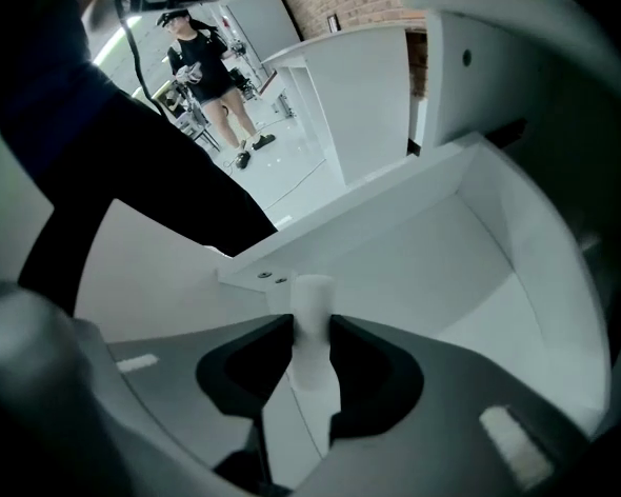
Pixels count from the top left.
the surface at (275, 294) range from camera (millimetres): 209
the surface at (373, 128) range from camera (millimetres): 613
the surface at (313, 357) range from camera (millimetres): 101
the surface at (320, 369) range from camera (millimetres): 102
